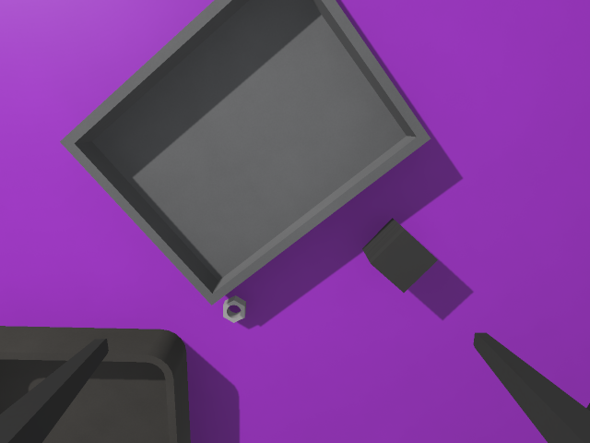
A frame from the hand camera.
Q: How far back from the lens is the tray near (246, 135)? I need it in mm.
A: Depth: 209 millimetres.
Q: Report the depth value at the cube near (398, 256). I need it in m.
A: It's roughly 0.203 metres from the lens.
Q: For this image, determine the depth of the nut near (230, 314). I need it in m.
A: Around 0.235 metres.
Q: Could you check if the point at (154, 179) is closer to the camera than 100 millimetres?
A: No
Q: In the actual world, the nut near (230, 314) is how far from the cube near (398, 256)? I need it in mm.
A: Around 105 millimetres, point to point.
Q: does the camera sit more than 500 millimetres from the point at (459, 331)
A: No
